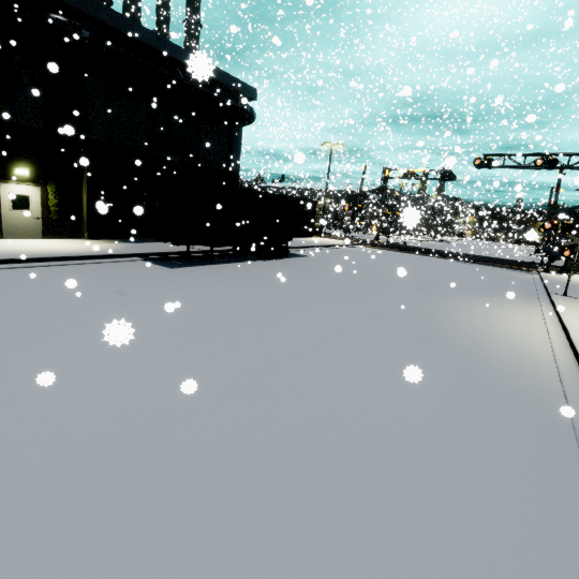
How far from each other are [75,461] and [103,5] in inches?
768

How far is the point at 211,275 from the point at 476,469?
36.2ft

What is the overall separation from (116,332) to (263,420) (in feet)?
9.30

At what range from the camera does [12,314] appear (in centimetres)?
719

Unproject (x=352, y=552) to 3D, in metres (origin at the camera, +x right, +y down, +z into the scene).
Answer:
(0.52, 2.18, 2.89)

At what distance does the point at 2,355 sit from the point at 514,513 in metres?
7.23

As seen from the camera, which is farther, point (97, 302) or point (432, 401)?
point (97, 302)

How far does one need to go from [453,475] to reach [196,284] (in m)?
9.40

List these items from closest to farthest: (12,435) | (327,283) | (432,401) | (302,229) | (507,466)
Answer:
(12,435), (507,466), (432,401), (327,283), (302,229)

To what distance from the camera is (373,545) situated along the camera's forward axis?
9.81 ft

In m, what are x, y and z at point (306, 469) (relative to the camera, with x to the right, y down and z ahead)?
(0.18, 1.95, 3.76)

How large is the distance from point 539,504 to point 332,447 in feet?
7.18

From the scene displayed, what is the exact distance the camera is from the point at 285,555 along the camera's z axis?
2791mm

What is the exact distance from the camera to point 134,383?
506 cm

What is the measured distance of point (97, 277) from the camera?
438 inches

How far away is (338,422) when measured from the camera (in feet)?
15.3

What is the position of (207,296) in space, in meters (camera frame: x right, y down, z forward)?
(-2.46, 0.20, 10.25)

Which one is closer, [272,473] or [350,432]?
[272,473]

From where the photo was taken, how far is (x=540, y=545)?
3164 mm

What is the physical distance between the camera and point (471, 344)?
8512 mm

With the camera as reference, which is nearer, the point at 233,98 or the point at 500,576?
the point at 500,576

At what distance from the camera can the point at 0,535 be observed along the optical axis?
2701 mm

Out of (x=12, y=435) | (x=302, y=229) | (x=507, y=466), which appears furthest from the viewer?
(x=302, y=229)
